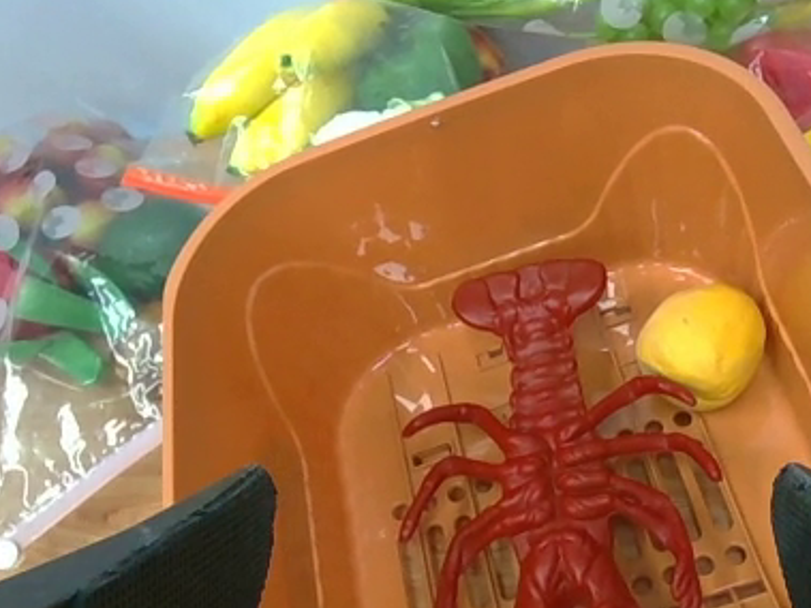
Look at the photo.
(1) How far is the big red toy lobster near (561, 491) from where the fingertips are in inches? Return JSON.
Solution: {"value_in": 9.5}
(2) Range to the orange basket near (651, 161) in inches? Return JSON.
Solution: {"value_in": 16.1}
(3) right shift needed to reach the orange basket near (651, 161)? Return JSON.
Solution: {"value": true}
